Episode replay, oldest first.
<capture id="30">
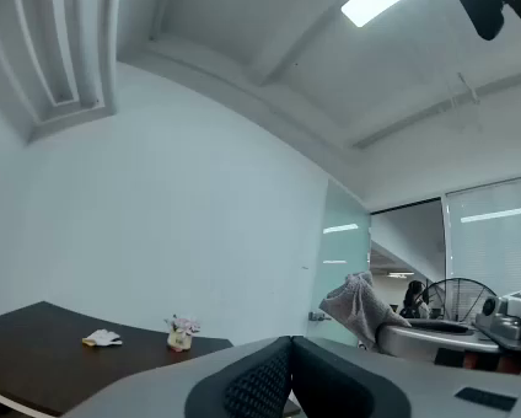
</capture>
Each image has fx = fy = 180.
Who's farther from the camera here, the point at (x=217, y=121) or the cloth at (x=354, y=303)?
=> The point at (x=217, y=121) sits farther back.
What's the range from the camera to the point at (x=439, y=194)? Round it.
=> About 1.6 meters.
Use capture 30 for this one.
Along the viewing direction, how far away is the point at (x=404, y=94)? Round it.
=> The depth is 1.9 meters.
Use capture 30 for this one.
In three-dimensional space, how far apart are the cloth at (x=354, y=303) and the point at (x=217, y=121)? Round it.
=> approx 1.8 meters
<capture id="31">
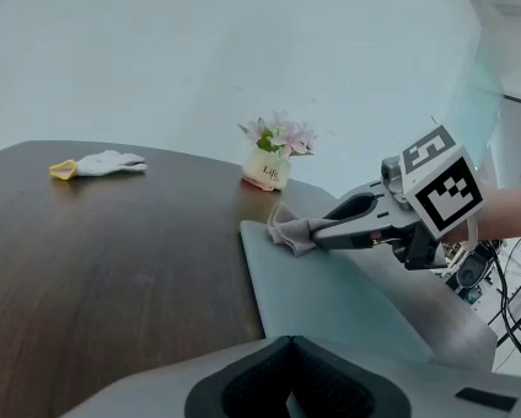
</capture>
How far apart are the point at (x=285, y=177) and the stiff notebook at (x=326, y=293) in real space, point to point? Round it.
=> Straight line: 0.4 meters.
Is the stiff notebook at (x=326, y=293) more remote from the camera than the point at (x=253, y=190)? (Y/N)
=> N
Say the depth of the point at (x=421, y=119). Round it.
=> Around 0.8 meters.
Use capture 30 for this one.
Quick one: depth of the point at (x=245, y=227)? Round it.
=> It's roughly 1.5 meters from the lens.
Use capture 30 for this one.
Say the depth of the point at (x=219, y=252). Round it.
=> That's 1.3 meters.
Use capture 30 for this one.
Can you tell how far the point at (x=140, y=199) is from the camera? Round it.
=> Close to 1.2 meters.
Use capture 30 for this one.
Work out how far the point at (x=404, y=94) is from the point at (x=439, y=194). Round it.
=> They're about 1.4 meters apart.
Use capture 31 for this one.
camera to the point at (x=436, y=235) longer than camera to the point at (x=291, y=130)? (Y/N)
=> N
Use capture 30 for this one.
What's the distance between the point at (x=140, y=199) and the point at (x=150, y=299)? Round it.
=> The distance is about 0.6 meters.
